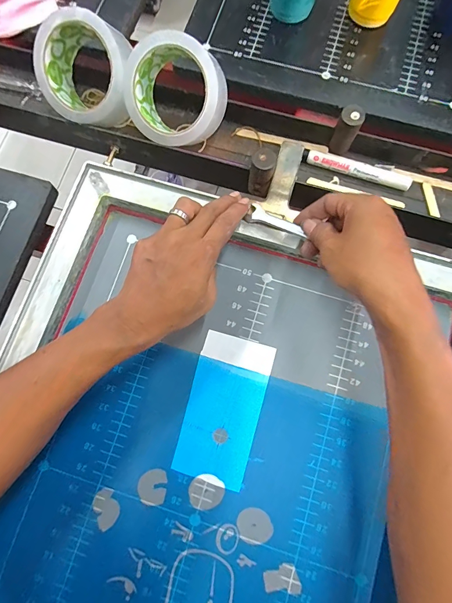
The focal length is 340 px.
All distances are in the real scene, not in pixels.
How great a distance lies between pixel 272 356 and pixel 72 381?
0.618 ft

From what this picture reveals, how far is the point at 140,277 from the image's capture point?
297mm

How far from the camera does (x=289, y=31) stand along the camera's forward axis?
442 millimetres

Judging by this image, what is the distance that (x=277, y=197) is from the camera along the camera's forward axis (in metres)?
0.350

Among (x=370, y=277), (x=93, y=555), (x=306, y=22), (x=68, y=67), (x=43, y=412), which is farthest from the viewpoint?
(x=306, y=22)

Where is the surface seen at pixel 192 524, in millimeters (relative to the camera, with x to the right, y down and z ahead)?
(-32, 211, 318)

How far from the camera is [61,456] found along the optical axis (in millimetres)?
334

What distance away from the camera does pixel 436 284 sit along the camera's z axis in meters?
0.343

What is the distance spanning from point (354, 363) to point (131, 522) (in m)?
0.267

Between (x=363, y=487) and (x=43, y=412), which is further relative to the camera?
(x=363, y=487)

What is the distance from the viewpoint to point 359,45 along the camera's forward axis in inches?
17.07

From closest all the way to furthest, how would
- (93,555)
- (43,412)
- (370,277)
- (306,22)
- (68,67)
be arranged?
(370,277)
(43,412)
(93,555)
(68,67)
(306,22)

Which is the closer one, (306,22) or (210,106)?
(210,106)

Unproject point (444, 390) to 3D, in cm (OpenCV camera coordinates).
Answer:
(13.6, 5.5, 20.9)

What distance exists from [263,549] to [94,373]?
22.6cm

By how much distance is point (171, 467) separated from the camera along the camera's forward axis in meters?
0.327

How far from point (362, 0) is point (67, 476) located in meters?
0.631

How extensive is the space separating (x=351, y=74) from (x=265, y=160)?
0.213m

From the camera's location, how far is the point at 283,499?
0.321 meters

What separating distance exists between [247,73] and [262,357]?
1.150 feet

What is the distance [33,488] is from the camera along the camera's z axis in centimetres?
32.8

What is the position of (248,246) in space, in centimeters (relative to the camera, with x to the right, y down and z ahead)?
(2.6, -6.1, 37.3)

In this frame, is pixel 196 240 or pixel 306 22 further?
pixel 306 22
